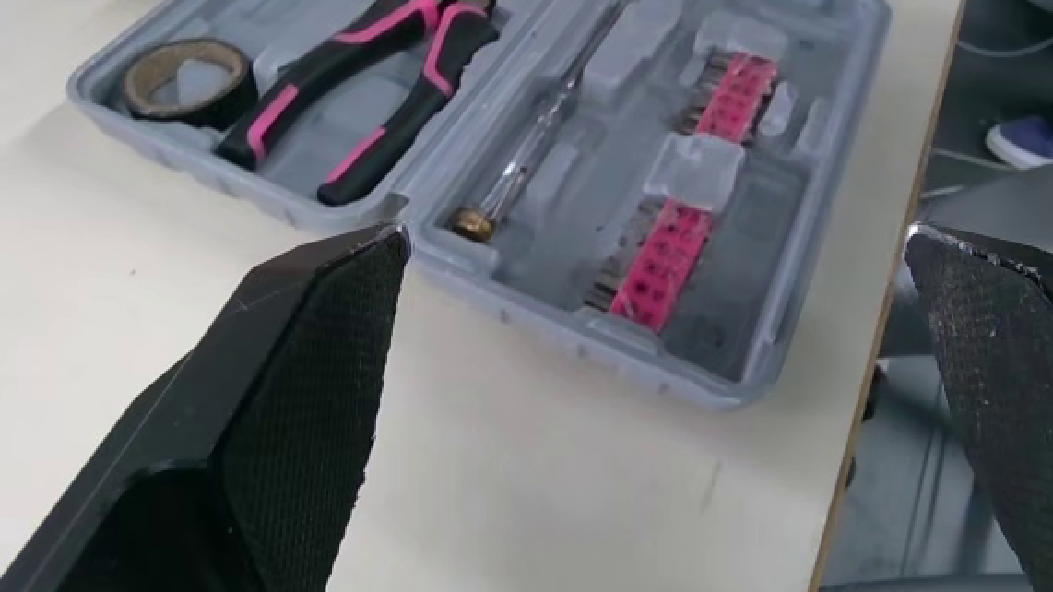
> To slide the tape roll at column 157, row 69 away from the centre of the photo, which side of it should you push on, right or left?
right
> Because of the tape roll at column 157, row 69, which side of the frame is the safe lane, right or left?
right
